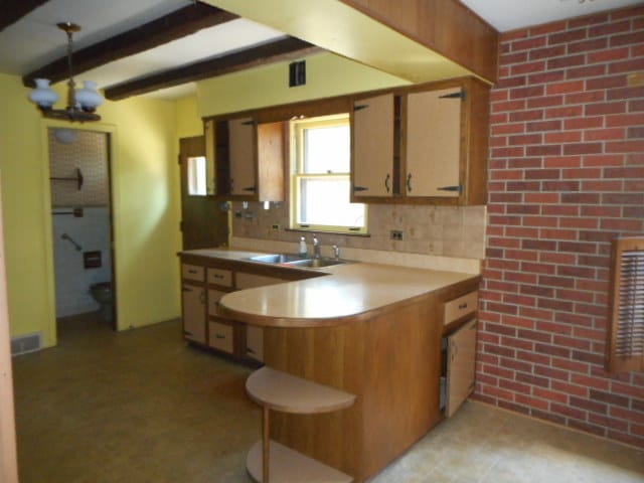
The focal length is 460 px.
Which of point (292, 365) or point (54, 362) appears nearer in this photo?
point (292, 365)

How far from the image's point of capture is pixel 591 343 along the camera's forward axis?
107 inches

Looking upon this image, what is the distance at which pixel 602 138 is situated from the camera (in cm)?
263

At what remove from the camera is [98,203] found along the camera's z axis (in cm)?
564

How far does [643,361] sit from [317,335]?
5.67 ft

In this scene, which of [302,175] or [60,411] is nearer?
[60,411]

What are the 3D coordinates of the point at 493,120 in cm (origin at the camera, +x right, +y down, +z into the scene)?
(112, -79, 300)

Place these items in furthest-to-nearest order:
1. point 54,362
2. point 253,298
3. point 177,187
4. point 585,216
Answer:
point 177,187
point 54,362
point 585,216
point 253,298

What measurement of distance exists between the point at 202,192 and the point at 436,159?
9.88 feet

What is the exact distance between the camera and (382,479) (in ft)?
7.59

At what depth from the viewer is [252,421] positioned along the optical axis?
2936mm

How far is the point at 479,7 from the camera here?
98.3 inches

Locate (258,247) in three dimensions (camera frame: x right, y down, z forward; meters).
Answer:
(-0.62, 0.05, 4.47)

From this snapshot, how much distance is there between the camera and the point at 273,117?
3906mm

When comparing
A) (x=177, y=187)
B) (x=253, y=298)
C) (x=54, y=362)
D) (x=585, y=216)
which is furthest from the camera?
(x=177, y=187)

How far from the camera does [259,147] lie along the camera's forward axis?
398 centimetres

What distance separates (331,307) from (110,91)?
3852 mm

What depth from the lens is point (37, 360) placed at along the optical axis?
4.07 m

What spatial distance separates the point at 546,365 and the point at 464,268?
2.59 ft

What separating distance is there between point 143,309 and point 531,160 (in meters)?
4.24

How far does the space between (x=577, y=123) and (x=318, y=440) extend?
233cm

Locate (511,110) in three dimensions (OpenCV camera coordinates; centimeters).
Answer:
(121, -84, 293)

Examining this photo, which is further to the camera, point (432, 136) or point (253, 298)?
point (432, 136)
